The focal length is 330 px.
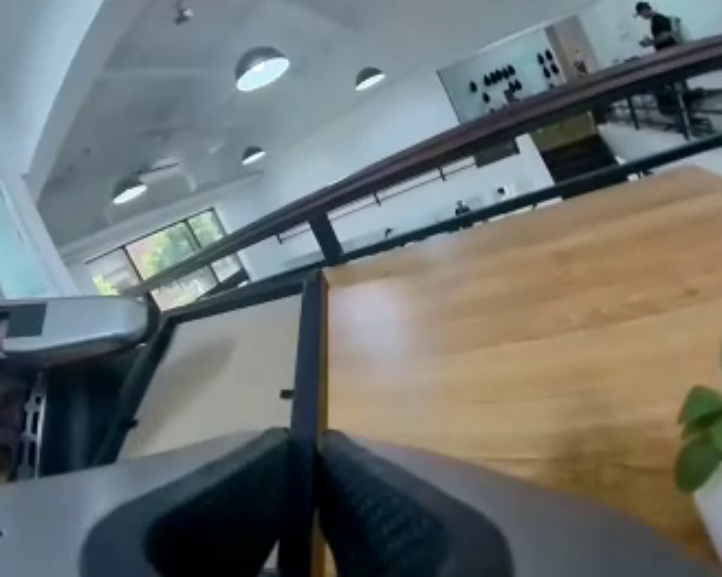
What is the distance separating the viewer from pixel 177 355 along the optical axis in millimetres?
154

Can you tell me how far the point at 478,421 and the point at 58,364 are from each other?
31.8 centimetres

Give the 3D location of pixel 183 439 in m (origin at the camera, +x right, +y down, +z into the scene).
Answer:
(-0.075, 0.068, 0.126)

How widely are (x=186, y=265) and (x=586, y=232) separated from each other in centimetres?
147.0

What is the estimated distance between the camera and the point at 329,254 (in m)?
1.099

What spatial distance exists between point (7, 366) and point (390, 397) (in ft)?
1.128

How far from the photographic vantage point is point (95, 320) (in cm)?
13.0

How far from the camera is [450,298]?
523 mm

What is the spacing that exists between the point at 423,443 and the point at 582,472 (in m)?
0.134

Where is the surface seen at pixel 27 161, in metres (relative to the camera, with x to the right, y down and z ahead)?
(-2.228, -0.853, 1.483)

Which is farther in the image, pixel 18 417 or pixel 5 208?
pixel 5 208

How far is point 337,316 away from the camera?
0.637m

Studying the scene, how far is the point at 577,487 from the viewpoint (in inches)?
7.83

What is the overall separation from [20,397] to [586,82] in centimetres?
102.3

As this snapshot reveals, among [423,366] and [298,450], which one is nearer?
[298,450]

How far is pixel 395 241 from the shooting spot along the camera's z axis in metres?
0.972

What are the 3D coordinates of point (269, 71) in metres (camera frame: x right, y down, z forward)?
(-0.728, -1.848, 2.426)

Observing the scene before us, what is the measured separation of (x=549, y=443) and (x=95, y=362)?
316 mm

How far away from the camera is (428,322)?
0.485 meters

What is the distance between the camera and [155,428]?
130mm

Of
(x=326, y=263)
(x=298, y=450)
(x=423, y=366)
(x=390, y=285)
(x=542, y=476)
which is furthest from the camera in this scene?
(x=326, y=263)

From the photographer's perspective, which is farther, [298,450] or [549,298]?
[549,298]

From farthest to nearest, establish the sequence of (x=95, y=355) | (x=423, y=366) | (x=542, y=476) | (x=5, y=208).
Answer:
1. (x=5, y=208)
2. (x=423, y=366)
3. (x=542, y=476)
4. (x=95, y=355)
